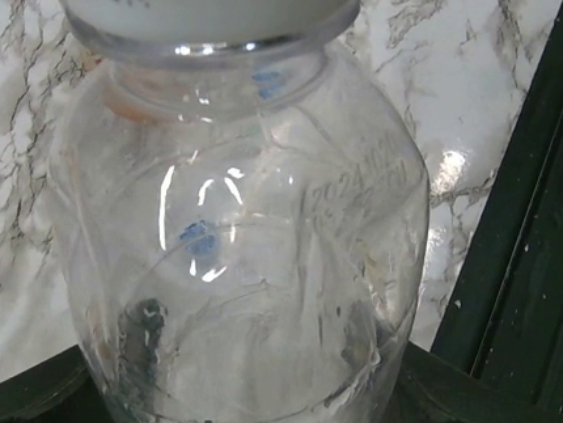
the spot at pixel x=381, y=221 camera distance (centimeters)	36.9
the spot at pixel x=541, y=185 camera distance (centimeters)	39.5
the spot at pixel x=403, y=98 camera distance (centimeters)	40.5
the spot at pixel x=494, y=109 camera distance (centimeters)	40.8
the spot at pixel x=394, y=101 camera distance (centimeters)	40.3
